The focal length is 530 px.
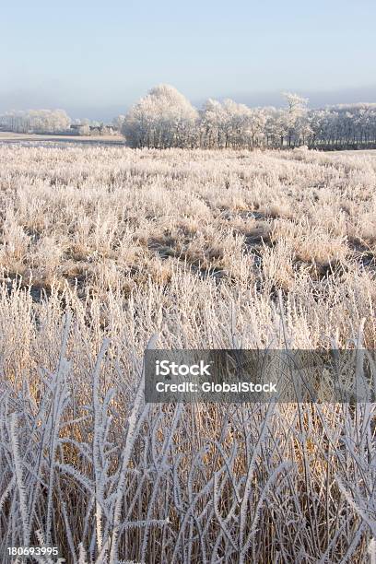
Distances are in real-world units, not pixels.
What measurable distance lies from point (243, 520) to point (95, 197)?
8459 millimetres

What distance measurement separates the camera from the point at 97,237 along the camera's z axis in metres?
6.60

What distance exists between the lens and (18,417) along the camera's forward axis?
211cm

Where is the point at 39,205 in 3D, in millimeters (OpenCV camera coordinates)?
(-2340, -1210, 8336)

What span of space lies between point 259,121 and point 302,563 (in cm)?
6104

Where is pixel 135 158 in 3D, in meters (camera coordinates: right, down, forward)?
(-1.95, -4.61, 19.86)

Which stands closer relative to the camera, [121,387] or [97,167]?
[121,387]

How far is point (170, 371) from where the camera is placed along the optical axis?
2271 mm

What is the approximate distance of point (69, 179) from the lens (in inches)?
488

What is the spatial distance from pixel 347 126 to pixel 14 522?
82.6 metres

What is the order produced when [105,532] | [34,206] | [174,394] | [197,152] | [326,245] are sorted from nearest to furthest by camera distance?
[105,532], [174,394], [326,245], [34,206], [197,152]

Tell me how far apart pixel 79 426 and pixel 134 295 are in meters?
2.92

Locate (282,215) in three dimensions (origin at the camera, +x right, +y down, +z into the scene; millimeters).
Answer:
(1586, -1121, 8898)

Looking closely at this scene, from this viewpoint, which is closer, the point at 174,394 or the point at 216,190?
the point at 174,394

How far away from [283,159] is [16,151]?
37.7ft

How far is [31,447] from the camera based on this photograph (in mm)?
1778

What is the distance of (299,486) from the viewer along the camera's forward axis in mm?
2029

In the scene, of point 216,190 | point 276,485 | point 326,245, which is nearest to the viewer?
point 276,485

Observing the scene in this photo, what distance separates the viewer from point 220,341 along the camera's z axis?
237 centimetres

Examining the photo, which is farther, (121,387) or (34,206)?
(34,206)

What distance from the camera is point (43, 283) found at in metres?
5.51

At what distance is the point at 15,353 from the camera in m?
2.87

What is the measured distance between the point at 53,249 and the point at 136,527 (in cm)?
455
